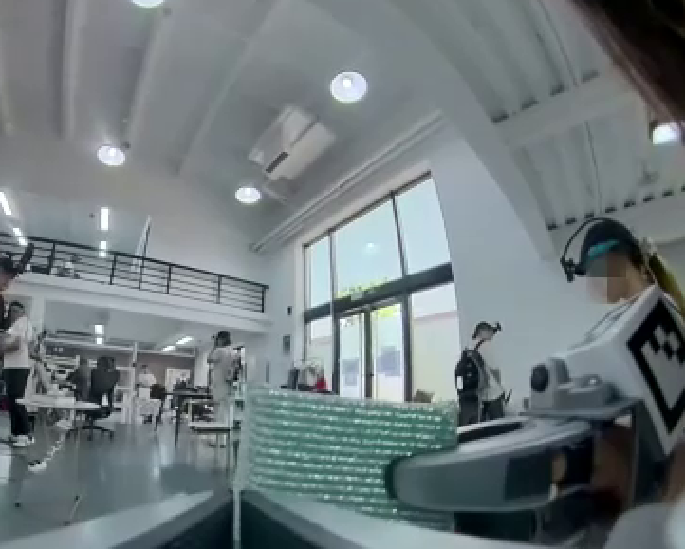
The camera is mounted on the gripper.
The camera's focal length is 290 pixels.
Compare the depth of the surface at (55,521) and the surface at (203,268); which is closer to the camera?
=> the surface at (55,521)
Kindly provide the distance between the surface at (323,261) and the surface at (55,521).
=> ~602 centimetres
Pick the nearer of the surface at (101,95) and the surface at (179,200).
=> the surface at (101,95)
